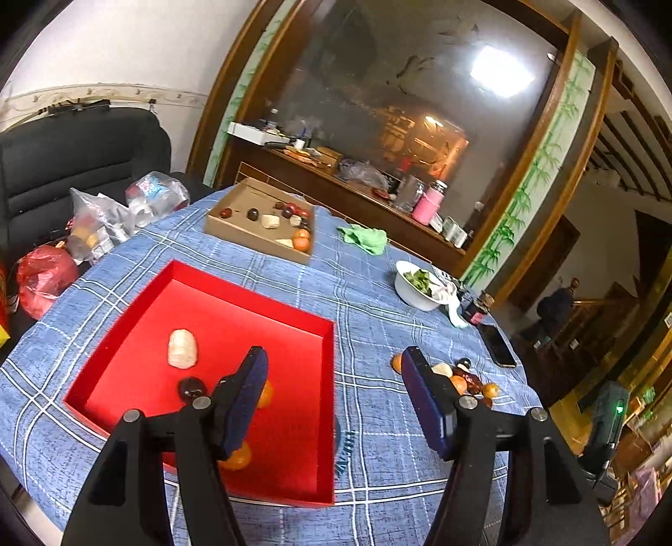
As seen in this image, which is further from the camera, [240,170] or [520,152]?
[240,170]

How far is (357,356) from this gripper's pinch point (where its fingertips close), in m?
0.232

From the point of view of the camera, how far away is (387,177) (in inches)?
43.86

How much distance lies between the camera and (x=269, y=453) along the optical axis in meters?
0.193

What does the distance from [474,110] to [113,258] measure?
1.291 meters

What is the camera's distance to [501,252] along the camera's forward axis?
3.404 feet

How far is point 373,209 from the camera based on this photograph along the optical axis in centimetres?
95.8

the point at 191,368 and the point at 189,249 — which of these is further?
the point at 189,249

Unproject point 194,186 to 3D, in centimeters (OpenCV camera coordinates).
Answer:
(-66.1, -45.4, 102.0)

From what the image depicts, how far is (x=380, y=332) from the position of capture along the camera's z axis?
425 millimetres

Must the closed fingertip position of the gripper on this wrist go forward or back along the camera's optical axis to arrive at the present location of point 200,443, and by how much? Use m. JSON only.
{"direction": "back", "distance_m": 0.076}

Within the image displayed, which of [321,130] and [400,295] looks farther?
[321,130]

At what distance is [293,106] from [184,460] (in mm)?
1401

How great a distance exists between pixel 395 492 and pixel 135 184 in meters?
1.132

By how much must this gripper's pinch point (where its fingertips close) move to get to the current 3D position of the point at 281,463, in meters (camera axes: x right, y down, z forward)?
(-0.049, 0.129, 0.059)

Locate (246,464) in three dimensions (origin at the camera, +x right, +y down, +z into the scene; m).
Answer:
(-0.071, 0.146, 0.162)

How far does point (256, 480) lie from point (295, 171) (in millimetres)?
1034

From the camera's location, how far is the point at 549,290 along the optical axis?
11.862 feet

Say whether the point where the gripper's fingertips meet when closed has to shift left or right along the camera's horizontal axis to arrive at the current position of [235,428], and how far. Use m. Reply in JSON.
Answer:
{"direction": "left", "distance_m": 0.032}

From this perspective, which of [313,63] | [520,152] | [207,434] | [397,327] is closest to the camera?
[207,434]

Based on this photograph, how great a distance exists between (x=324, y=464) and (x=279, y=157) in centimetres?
107.4

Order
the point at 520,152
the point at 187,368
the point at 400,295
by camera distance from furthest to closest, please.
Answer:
the point at 520,152
the point at 400,295
the point at 187,368

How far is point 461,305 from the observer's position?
70.6cm

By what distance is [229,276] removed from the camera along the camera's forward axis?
36.7cm

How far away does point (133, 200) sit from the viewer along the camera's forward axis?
2.350 feet

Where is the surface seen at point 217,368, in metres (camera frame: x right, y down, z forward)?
(-0.123, 0.089, 0.241)

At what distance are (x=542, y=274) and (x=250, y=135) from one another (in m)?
4.953
